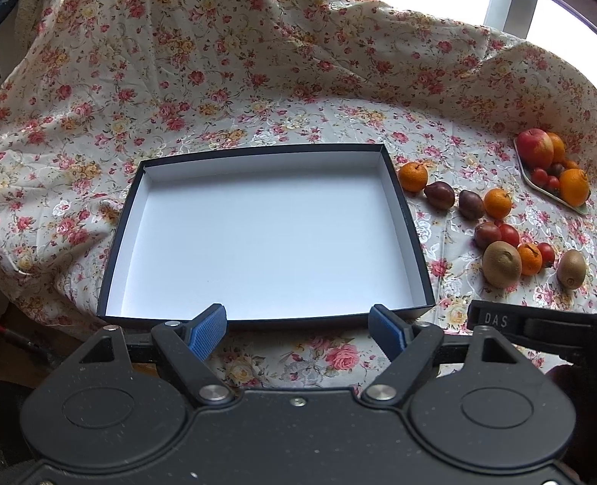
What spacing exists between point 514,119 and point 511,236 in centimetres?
30.4

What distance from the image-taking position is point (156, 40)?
0.336m

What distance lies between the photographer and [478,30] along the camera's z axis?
329 mm

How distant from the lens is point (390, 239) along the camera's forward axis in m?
0.313

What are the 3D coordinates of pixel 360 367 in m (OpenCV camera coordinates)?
(0.055, 0.112, 0.233)

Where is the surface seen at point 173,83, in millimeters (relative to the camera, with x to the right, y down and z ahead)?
(-210, -267, 390)

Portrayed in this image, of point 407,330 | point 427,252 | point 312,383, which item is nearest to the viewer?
point 407,330

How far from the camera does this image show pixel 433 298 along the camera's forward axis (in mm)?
237

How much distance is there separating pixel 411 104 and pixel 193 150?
40.3 cm

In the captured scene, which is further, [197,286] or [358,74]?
[358,74]

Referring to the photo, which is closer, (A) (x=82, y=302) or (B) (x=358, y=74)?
(A) (x=82, y=302)

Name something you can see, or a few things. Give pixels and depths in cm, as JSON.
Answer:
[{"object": "shallow dark box", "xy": [404, 219], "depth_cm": 29.3}]

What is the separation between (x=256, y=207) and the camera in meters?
0.338

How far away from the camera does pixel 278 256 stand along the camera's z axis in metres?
0.304

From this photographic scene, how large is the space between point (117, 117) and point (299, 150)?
31.0 cm

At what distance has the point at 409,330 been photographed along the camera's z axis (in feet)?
0.322

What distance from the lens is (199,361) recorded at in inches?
2.85

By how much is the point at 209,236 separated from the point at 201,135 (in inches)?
8.22
